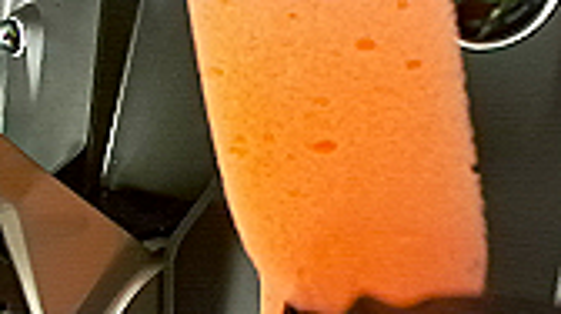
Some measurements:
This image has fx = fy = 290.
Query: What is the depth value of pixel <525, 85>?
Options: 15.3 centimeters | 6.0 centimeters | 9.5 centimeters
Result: 15.3 centimeters
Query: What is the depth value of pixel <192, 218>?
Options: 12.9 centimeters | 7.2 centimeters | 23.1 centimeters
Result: 23.1 centimeters
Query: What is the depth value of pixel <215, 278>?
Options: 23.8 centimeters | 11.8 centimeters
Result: 23.8 centimeters
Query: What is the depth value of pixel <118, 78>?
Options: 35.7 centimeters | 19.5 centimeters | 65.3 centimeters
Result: 35.7 centimeters
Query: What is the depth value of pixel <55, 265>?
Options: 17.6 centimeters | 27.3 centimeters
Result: 17.6 centimeters
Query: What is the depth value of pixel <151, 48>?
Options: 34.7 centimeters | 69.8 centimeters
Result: 34.7 centimeters
